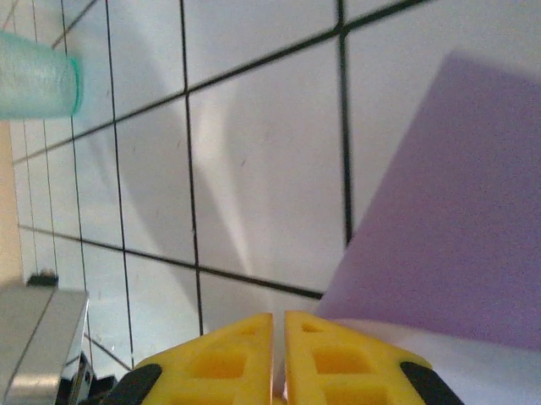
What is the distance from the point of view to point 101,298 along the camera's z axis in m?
0.303

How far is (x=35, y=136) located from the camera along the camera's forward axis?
421 mm

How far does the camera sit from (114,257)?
0.276 m

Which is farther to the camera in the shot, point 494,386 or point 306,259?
point 306,259

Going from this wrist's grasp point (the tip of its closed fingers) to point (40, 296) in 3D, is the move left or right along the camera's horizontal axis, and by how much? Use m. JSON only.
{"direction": "left", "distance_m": 0.069}

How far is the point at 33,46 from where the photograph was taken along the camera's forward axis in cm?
27.0

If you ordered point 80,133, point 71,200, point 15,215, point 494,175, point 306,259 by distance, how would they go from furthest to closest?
1. point 15,215
2. point 71,200
3. point 80,133
4. point 306,259
5. point 494,175

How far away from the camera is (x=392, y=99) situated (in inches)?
4.25

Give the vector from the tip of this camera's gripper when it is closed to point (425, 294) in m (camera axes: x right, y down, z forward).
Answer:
(0.047, -0.006, 0.013)

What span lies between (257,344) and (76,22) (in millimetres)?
341

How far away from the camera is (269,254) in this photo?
0.500 ft

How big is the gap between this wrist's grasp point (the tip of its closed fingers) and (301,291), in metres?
0.049

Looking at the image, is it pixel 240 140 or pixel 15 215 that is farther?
pixel 15 215

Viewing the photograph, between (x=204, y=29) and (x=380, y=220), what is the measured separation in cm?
13.4

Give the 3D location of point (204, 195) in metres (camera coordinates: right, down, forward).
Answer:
(-0.036, -0.006, 0.183)

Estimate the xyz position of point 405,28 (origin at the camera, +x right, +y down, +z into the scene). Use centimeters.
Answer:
(4.2, -5.6, 10.4)

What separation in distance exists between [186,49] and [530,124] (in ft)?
0.540

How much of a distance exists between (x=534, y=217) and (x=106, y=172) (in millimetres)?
280

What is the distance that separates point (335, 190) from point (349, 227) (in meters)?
0.015

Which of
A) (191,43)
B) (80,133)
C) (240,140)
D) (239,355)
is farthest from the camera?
(80,133)

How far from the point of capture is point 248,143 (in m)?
0.155

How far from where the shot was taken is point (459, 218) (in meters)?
0.097

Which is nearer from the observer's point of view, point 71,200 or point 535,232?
point 535,232

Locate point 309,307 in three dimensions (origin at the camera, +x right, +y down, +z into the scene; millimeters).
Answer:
(16, 42, 138)

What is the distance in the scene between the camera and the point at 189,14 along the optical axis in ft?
0.589

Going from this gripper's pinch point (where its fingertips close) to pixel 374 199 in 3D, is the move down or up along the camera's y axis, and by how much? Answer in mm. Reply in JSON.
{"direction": "up", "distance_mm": 37}

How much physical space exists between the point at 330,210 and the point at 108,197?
8.46 inches
